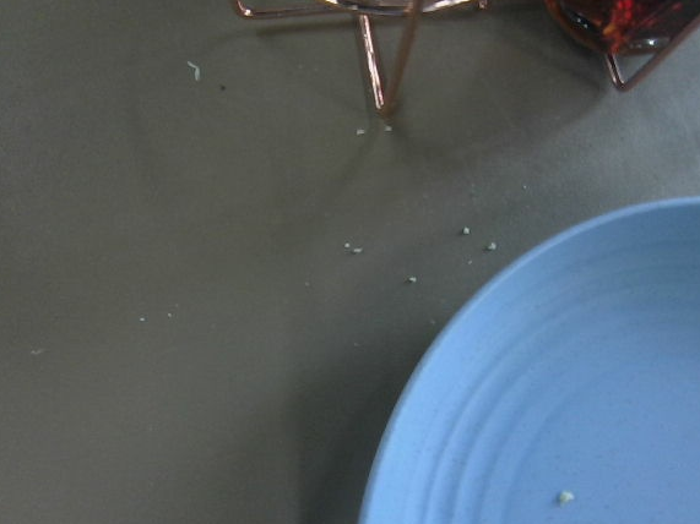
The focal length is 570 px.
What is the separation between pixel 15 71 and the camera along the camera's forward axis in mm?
197

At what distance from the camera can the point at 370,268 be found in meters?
0.189

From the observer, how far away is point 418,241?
0.192 metres

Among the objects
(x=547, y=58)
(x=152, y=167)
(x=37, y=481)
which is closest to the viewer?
(x=37, y=481)

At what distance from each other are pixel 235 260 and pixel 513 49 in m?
0.128

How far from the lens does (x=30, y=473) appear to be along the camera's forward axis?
0.549 feet

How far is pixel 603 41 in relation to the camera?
206mm

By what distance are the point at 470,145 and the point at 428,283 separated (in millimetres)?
53

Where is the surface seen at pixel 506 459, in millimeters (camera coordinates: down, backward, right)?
(61, -172, 48)

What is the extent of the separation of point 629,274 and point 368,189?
9.0 cm

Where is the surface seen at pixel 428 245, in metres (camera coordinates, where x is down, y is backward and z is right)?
(-0.006, -0.192, 0.027)

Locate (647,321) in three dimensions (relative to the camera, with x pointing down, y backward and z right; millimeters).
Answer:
(20, -186, 99)

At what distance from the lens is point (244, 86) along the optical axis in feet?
0.661

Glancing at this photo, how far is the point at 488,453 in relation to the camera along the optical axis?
0.555 ft

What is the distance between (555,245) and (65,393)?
153 mm

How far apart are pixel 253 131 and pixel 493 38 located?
0.096 m

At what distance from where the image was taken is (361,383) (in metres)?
0.180

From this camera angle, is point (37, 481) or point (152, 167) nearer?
point (37, 481)

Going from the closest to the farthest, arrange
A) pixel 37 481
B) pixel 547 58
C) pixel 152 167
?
pixel 37 481 < pixel 152 167 < pixel 547 58

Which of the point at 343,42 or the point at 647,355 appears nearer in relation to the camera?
the point at 647,355

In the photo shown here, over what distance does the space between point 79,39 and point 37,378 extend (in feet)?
0.379

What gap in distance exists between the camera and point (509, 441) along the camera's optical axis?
172mm

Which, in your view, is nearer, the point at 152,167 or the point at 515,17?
the point at 152,167
